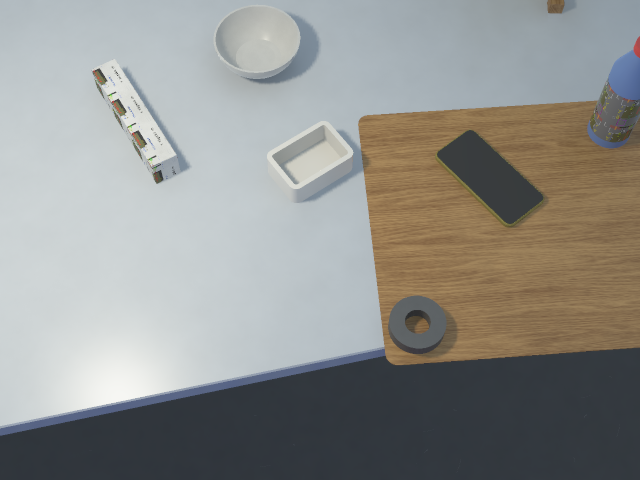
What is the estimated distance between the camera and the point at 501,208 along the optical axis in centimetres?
128.4

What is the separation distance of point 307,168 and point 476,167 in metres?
0.23

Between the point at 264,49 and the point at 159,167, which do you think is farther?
the point at 264,49

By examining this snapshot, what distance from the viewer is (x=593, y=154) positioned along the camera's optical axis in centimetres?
133.4

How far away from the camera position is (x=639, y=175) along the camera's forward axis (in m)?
1.32

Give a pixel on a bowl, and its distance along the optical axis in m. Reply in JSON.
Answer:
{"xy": [257, 41], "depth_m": 1.421}

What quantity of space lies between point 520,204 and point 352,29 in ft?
1.23

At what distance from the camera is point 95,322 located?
3.987 ft

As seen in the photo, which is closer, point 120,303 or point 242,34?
point 120,303

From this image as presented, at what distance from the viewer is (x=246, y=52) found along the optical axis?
1412mm

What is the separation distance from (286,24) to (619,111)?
48.0cm

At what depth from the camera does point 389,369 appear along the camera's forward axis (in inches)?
86.28

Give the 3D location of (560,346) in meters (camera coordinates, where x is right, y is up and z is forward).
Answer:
(0.297, -0.131, 1.201)

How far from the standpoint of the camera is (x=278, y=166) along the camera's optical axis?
1.28 m

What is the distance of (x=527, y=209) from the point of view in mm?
1283

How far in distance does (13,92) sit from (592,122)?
0.81 meters

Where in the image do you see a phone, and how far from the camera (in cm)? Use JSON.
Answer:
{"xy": [489, 178], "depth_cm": 130.6}

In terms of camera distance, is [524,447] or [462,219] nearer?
[462,219]

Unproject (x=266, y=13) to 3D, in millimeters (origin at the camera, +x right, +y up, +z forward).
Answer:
(-77, 327, 1406)
